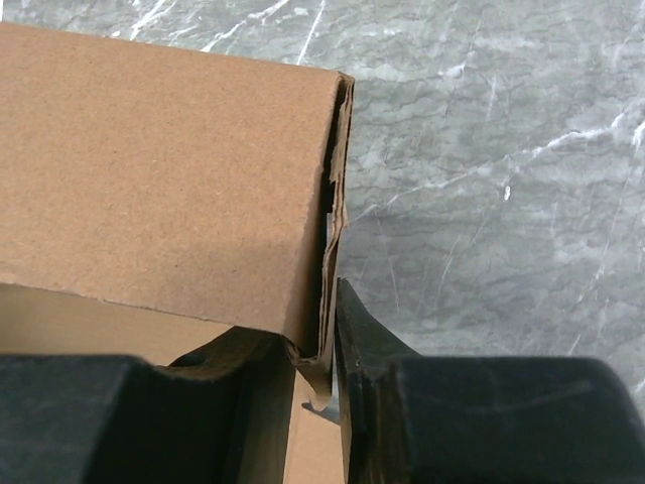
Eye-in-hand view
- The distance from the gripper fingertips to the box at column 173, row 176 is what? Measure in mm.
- 73 mm
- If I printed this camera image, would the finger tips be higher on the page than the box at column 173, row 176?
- no
